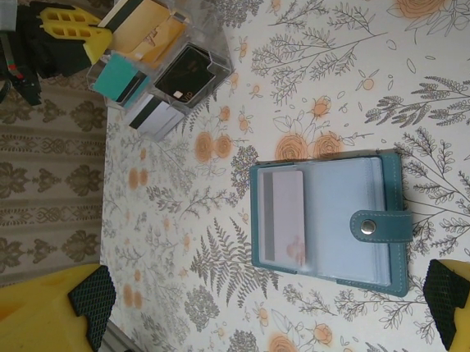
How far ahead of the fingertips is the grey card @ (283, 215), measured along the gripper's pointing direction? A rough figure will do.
About 0.18 m along the axis.
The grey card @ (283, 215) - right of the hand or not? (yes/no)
yes
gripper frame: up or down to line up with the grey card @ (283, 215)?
Shift down.
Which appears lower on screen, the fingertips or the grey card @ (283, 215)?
In the shot, the fingertips appear lower than the grey card @ (283, 215).
